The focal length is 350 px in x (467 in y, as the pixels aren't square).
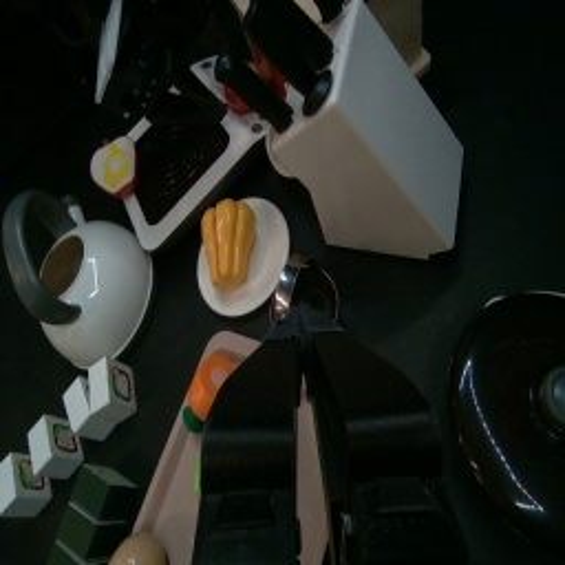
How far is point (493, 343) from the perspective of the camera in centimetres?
23.1

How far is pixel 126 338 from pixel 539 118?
1.301ft

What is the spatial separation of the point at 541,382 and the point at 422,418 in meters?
0.187

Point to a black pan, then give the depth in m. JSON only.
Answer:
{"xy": [519, 398], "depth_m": 0.217}

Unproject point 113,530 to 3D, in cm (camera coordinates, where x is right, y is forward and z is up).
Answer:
(-13.4, 27.3, -14.8)

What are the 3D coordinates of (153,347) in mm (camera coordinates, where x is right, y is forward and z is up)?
(-128, 345, -48)

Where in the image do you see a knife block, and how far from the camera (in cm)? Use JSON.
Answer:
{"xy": [374, 122], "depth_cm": 21.3}

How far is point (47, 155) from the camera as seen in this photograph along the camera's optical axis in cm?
52.1

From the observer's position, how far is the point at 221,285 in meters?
0.315

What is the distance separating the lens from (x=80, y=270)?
0.307 metres

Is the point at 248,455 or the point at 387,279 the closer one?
the point at 248,455

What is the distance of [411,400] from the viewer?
0.081 meters

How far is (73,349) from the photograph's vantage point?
317mm

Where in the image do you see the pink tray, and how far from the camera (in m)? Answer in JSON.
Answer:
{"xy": [228, 340], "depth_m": 0.307}

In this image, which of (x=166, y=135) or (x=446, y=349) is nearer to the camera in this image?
(x=446, y=349)

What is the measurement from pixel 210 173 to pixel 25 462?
26.8 centimetres

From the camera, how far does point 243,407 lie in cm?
7.9

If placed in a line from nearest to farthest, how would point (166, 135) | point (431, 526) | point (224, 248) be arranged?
1. point (431, 526)
2. point (224, 248)
3. point (166, 135)

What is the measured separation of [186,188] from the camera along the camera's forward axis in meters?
0.341

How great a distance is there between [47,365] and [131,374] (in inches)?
5.25
